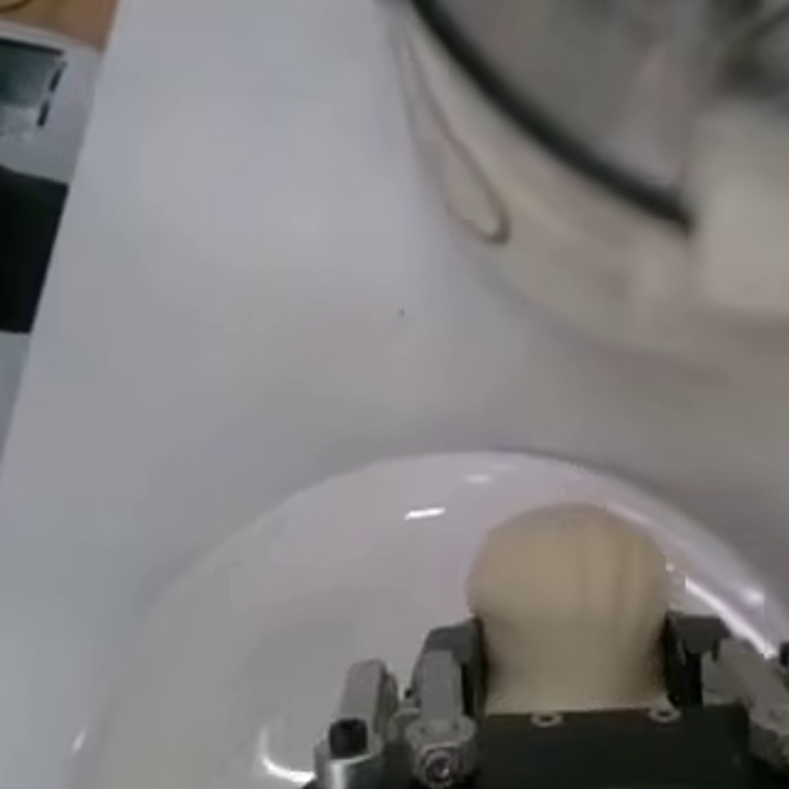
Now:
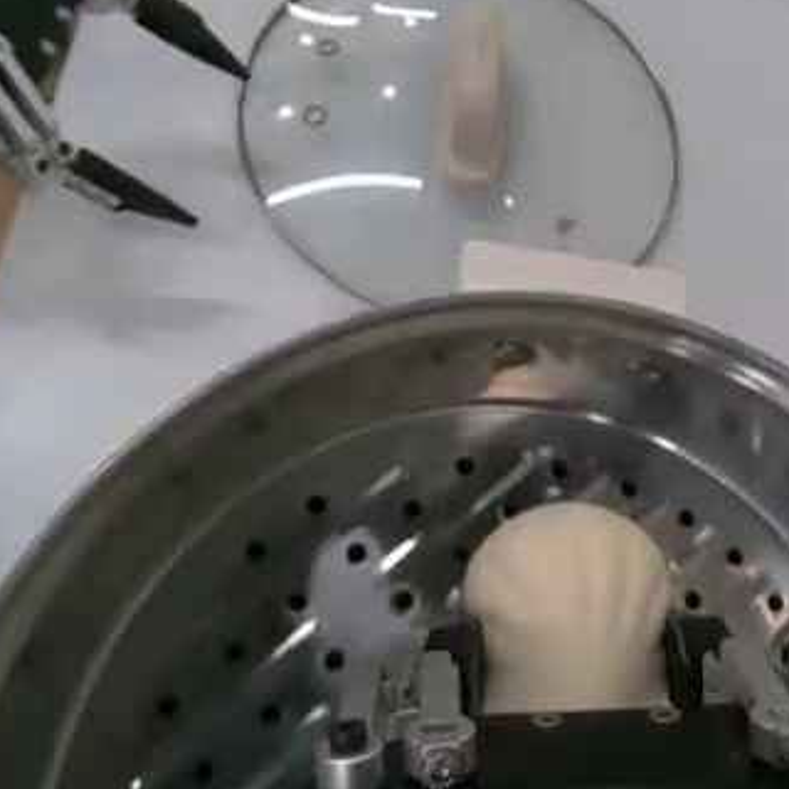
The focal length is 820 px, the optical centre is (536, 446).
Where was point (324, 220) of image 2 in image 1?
out of view
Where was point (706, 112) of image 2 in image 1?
out of view
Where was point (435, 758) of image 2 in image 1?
moved
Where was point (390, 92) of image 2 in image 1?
out of view
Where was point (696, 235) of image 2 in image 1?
out of view
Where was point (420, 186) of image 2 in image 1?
out of view
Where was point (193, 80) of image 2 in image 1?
out of view
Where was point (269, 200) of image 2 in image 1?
out of view
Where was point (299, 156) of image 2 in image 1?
out of view
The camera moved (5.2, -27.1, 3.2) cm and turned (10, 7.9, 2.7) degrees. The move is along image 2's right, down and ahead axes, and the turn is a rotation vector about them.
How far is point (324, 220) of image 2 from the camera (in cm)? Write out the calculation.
Same point in image 1: out of view, so can't triangulate
Depth by eye ≈ 47.8 cm
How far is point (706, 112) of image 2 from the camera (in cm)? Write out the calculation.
Same point in image 1: out of view, so can't triangulate
Depth by eye ≈ 55.4 cm
